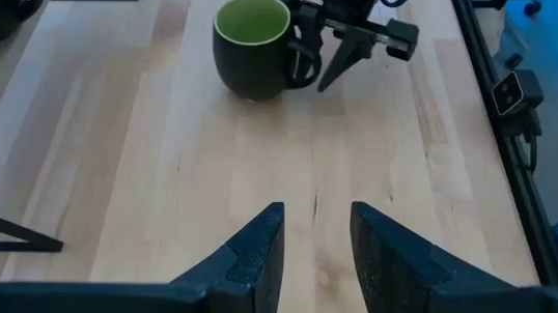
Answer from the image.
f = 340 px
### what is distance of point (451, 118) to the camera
43.0 cm.

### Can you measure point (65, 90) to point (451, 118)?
51.8 cm.

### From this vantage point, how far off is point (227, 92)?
45.5 cm.

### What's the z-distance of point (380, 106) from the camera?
44.0 cm.

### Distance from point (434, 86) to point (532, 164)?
15.2 cm.

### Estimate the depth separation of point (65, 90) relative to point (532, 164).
7.1 cm.

